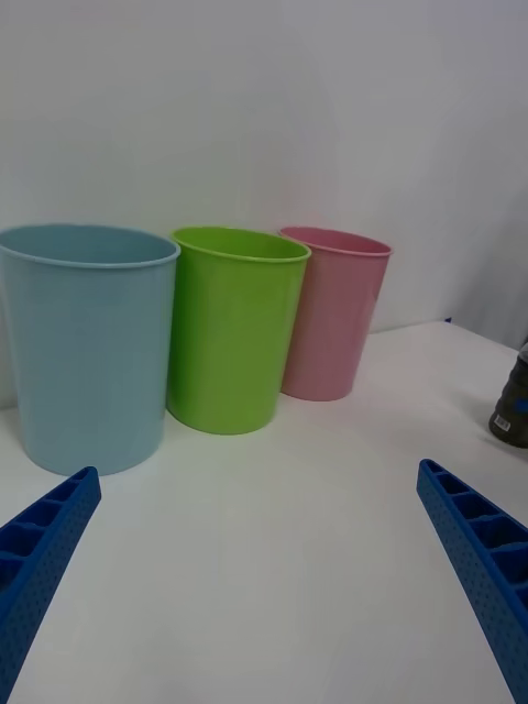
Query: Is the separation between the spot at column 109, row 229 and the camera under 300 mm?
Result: No.
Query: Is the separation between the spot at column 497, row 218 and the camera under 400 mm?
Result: No.
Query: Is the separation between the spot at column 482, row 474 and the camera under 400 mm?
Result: No.
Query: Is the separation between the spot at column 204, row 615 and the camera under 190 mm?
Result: No.
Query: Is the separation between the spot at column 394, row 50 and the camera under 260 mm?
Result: No.
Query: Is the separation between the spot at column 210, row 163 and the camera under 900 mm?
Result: Yes.
